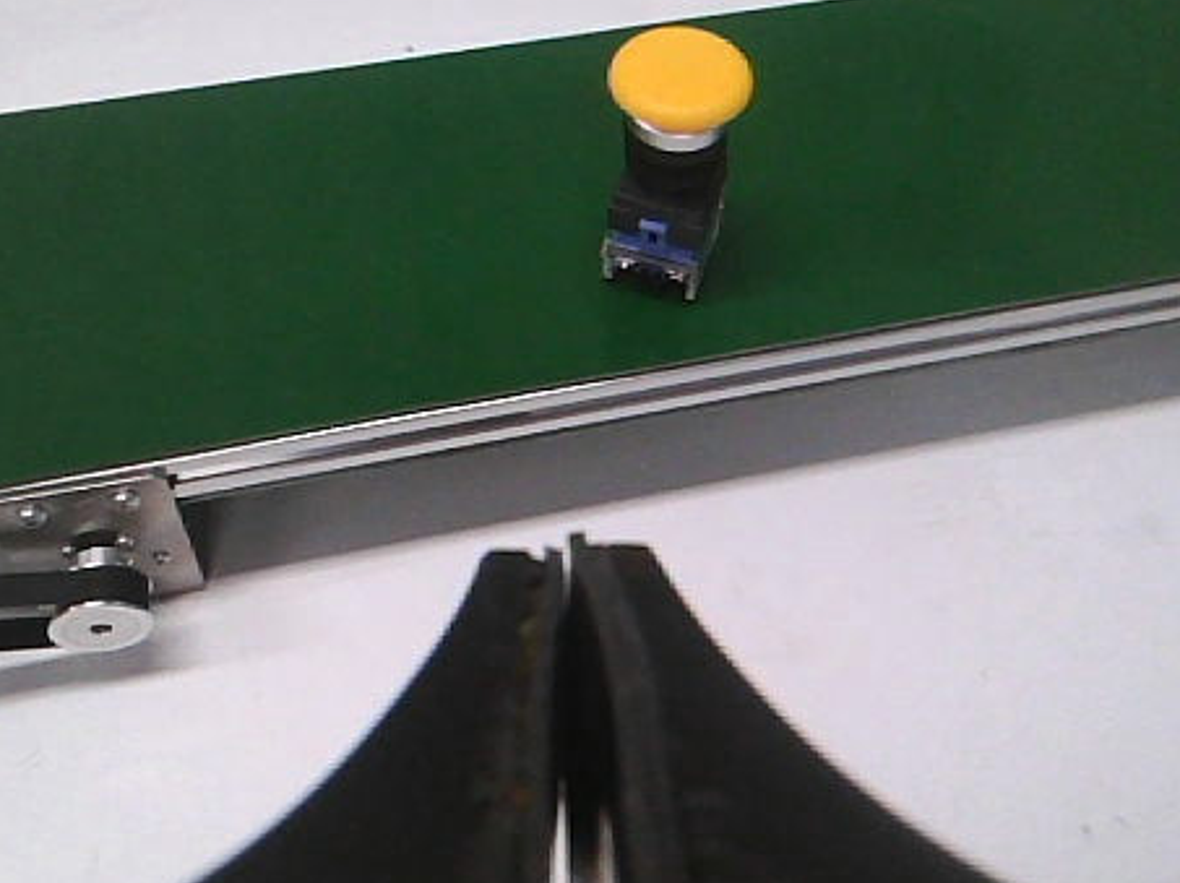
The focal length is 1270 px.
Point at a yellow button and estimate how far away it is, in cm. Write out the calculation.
Pixel: (681, 82)
Opposite edges: (608, 79), (751, 79)
Size in the image = 751 - 608 = 143 px
Physical size ≈ 3.7 cm
Depth = focal length * physical size / size in the image = 1270 * 3.7 / 143 = 32.9 cm
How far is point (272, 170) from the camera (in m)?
0.420
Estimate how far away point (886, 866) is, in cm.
6.8
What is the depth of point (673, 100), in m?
0.330
